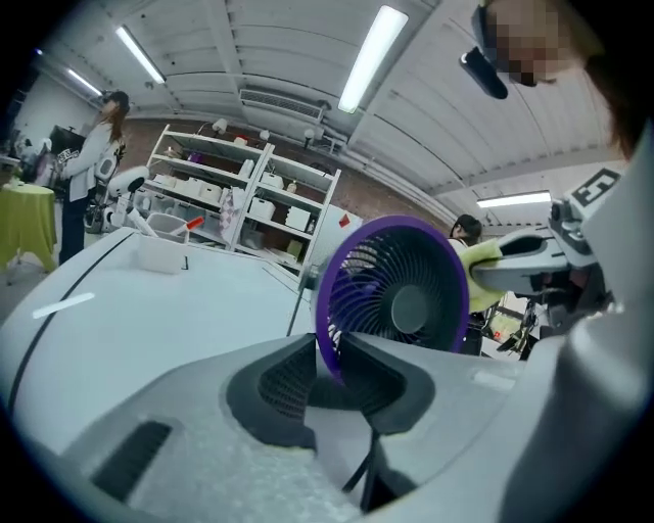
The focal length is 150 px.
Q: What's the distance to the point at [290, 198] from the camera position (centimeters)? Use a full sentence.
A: The z-distance from the camera to the point at [290, 198] is 193.9cm.
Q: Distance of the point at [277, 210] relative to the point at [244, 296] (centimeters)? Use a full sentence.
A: The 3D distance between the point at [244, 296] and the point at [277, 210] comes to 238.4cm.
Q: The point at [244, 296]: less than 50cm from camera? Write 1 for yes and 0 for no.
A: 1
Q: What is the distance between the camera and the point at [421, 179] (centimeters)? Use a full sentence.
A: The point at [421, 179] lies at roughly 262.7cm from the camera.
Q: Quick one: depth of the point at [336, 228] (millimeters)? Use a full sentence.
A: In camera coordinates, the point at [336, 228] has a depth of 2060mm.
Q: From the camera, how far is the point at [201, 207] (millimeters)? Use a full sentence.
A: The point at [201, 207] is at a depth of 1654mm.
